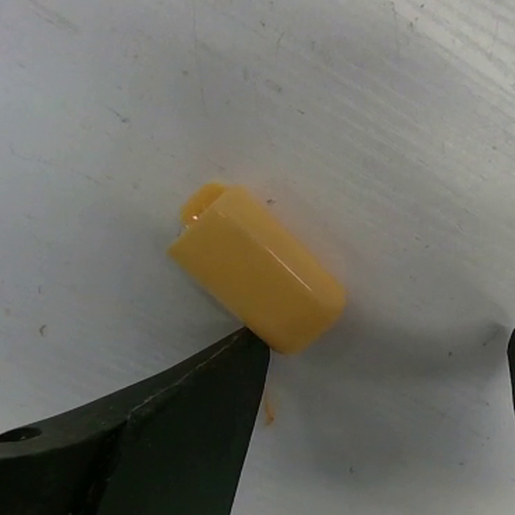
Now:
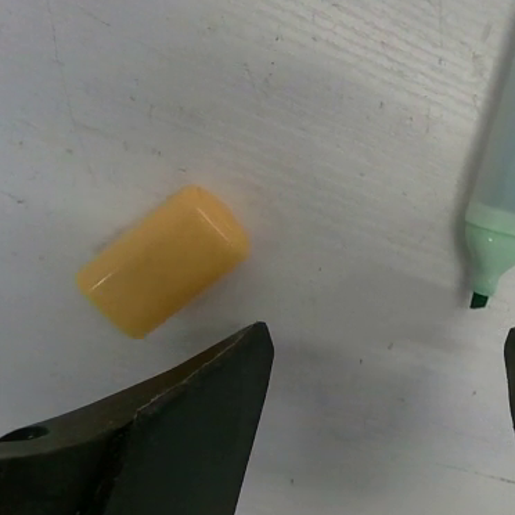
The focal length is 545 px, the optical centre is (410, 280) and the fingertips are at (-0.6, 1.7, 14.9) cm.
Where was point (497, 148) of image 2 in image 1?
out of view
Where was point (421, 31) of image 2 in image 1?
out of view
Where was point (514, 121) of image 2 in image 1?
out of view
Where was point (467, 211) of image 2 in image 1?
out of view
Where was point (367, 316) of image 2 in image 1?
[468, 306]
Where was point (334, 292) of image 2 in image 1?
[438, 274]
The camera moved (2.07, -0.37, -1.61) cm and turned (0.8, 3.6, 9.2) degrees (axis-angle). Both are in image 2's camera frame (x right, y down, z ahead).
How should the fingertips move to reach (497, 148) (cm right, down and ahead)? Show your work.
In image 1: out of view, so can't triangulate
Depth by eye ≈ 14.9 cm
Right of the camera = (x - centre x) × depth / focal length = (497 - 410) × 14.9 / 545 = 2.4 cm
Down from the camera = (y - centre y) × depth / focal length = (148 - 280) × 14.9 / 545 = -3.6 cm
Offset = (right, down, depth) - fingertips = (2.4, -3.6, 14.9) - (-0.6, 1.7, 14.9) = (3.0, -5.3, 0.0) cm
Is that point where the fingertips would close? no
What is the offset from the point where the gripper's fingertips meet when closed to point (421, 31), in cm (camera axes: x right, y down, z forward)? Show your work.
In image 1: out of view, so can't triangulate
Depth by eye ≈ 14.4 cm
Right of the camera = (x - centre x) × depth / focal length = (421 - 410) × 14.4 / 545 = 0.3 cm
Down from the camera = (y - centre y) × depth / focal length = (31 - 280) × 14.4 / 545 = -6.6 cm
Offset = (right, down, depth) - fingertips = (0.3, -6.6, 14.4) - (-0.6, 1.7, 14.9) = (0.9, -8.3, -0.5) cm
Is that point where the fingertips would close? no
